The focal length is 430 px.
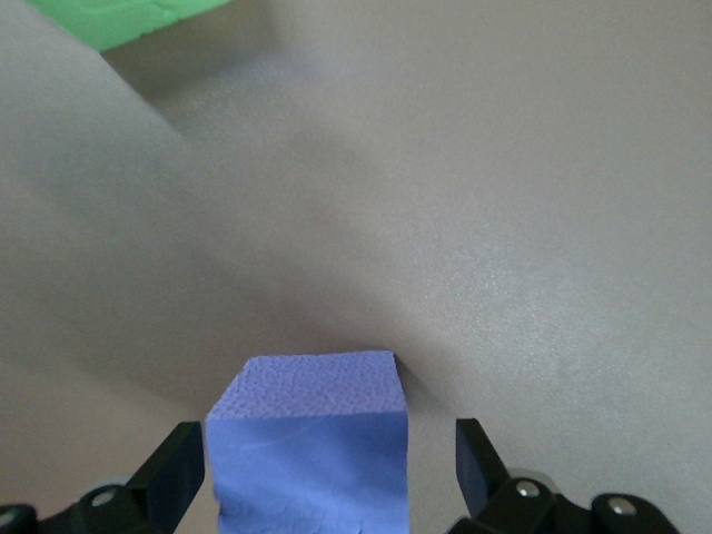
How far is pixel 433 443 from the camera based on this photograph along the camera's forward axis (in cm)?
18.4

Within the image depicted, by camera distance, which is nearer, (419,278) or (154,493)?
(154,493)

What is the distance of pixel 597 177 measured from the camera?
174 mm

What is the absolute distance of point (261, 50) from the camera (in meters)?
0.17

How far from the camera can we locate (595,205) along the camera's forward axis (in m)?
0.17

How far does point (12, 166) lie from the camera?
172 millimetres

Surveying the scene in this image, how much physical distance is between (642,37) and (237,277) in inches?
7.40

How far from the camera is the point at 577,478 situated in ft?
0.61

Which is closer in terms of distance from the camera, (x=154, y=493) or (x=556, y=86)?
(x=154, y=493)

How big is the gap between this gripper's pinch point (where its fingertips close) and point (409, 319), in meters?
0.05

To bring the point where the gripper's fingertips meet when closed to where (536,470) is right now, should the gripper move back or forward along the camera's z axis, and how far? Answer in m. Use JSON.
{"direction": "forward", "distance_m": 0.022}

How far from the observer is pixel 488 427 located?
0.18 meters

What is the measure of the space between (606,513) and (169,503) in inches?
4.46

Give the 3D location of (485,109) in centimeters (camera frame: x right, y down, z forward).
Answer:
(5.1, -6.3, 17.1)

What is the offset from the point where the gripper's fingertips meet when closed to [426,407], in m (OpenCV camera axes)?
(0.040, -0.001, 0.018)

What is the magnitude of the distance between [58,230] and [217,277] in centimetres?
6.8

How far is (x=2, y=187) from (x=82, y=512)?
0.14 metres

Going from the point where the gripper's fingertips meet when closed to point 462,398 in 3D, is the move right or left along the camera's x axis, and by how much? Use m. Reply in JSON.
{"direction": "right", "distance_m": 0.055}

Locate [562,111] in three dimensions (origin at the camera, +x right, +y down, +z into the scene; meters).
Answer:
(0.082, -0.063, 0.171)

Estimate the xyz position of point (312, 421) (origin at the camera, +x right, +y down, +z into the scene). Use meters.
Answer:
(-0.013, 0.044, 0.123)

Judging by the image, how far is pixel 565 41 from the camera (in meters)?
0.17

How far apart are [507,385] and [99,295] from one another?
0.17 m

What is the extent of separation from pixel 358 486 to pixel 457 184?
0.12 metres

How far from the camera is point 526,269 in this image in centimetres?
17.7
